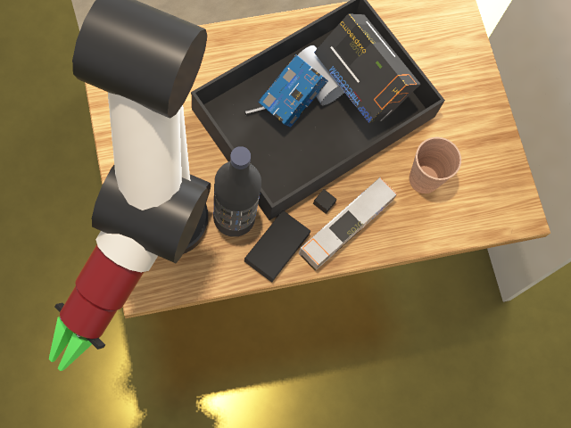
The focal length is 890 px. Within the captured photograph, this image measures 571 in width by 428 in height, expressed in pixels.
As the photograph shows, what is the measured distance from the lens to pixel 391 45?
5.517ft

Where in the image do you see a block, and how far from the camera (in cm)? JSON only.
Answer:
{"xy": [325, 201], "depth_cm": 160.3}

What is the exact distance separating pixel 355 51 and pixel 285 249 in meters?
0.37

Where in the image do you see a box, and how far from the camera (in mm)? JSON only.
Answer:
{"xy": [277, 246], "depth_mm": 1566}

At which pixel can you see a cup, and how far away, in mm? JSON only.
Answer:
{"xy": [434, 163], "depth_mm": 1643}

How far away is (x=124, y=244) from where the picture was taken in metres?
1.08

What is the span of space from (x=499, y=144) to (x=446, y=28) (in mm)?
259

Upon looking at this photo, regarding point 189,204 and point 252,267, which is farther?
point 252,267

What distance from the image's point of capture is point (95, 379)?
216.0 centimetres

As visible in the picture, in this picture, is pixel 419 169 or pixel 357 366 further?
pixel 357 366

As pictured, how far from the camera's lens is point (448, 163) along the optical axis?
1606 millimetres

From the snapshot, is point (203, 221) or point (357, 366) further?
point (357, 366)

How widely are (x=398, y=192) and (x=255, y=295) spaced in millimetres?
719

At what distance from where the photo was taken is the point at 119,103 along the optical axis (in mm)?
959

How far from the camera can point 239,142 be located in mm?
1646

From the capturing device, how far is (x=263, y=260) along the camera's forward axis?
1.56m

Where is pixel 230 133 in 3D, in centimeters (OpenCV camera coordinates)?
(-10.2, -15.0, 165.0)

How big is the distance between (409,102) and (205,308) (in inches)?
32.49

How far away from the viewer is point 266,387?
2.19m

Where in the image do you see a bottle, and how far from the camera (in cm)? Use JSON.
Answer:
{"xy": [236, 194], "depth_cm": 139.9}

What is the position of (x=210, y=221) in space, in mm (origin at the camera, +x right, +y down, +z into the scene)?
(-136, 14, 1597)
